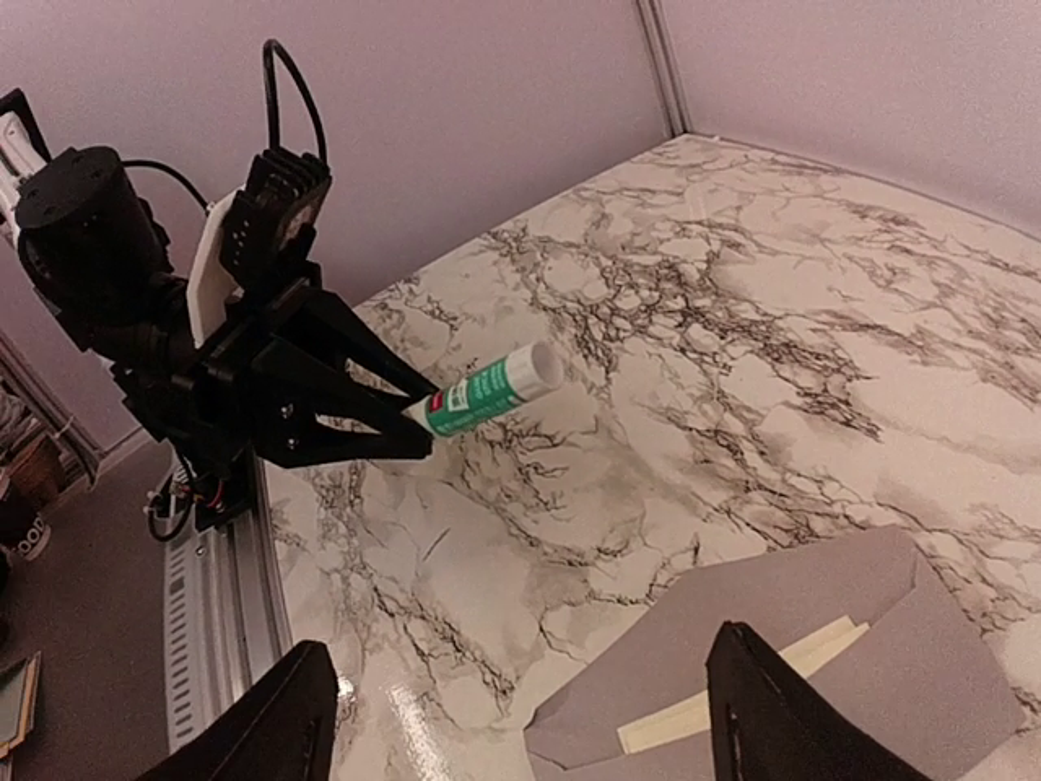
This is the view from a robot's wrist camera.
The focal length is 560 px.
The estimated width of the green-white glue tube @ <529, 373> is 0.7 in.
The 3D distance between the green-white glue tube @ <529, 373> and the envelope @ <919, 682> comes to 9.2 in.
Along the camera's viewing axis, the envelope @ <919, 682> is 7.3 in out.
